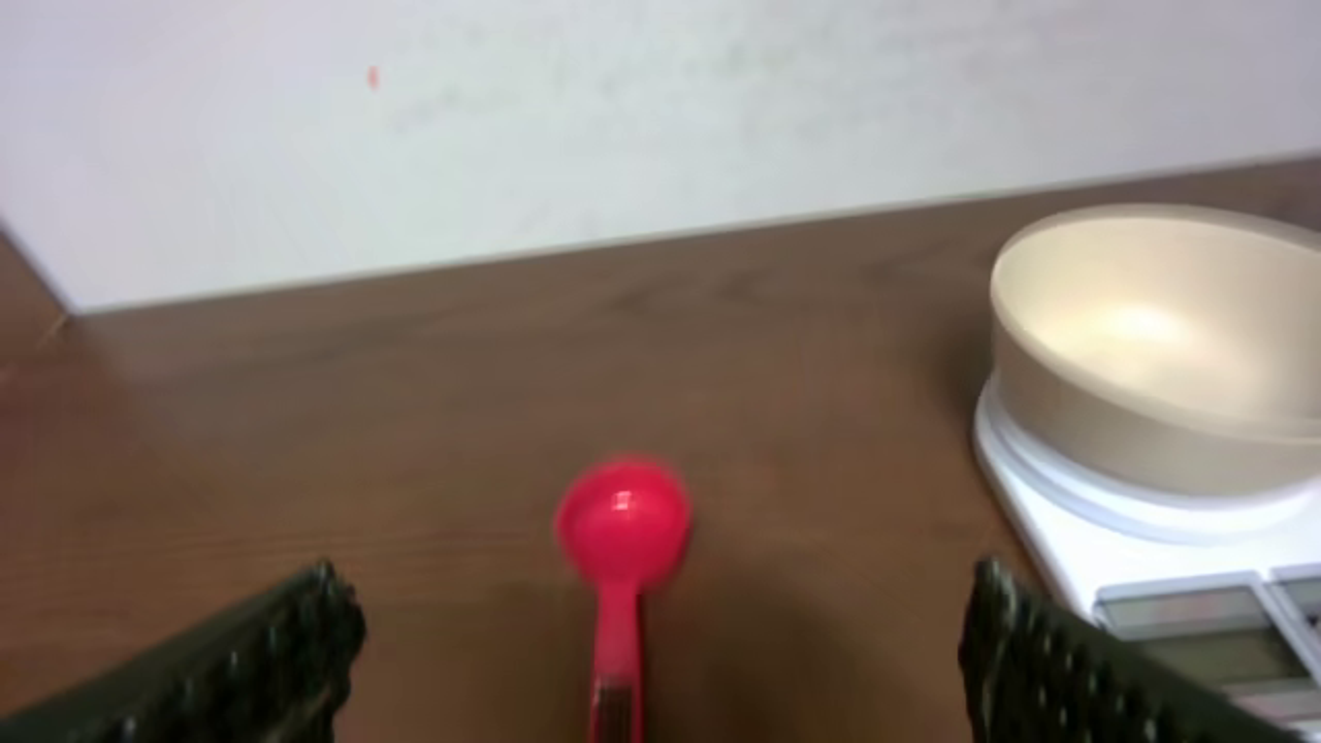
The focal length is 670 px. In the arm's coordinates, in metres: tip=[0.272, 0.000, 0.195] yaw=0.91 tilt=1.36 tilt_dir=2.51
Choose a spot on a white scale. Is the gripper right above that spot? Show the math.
White scale: at (1189, 574)
Spot straight below the gripper: below the image
Gap right in the image: about 0.203 m
Gap up in the image: about 0.112 m
Image right, in the arm's axes = (cos(yaw), sin(yaw)) = (cos(0.91), sin(0.91)) = (0.614, 0.790)
Image up, in the arm's axes = (-sin(yaw), cos(yaw)) = (-0.790, 0.614)
Move = gap right * image right + gap up * image up = 0.203 * (0.614, 0.790) + 0.112 * (-0.790, 0.614) = (0.036, 0.229) m
New position = tip + move = (0.272, 0.000) + (0.036, 0.229) = (0.308, 0.229) m
Length of the move = sqrt(0.036^2 + 0.229^2) = 0.232 m
Lined up (within 0.02 m)? 0.232 >= 0.02, so no
